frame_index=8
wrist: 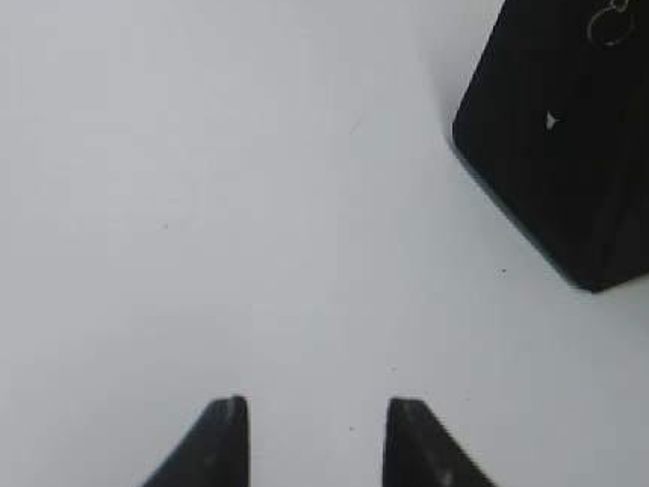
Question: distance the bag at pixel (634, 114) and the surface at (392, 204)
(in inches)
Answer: 6.2 inches

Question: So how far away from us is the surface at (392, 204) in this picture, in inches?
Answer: 18.5 inches

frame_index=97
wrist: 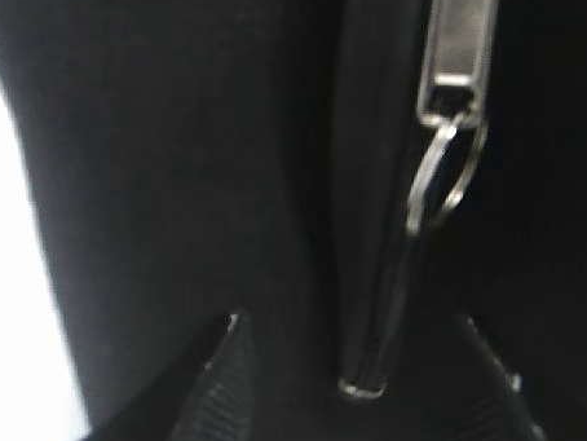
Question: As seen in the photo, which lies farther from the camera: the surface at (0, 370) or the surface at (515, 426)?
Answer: The surface at (0, 370)

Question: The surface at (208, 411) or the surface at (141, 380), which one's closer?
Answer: The surface at (208, 411)

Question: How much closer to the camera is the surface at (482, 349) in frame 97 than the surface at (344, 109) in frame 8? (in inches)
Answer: 17.2 inches

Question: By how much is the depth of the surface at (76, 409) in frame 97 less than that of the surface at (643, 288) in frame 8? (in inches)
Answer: 10.6 inches

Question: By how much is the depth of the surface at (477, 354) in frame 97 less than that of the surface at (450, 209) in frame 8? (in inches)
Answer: 14.6 inches

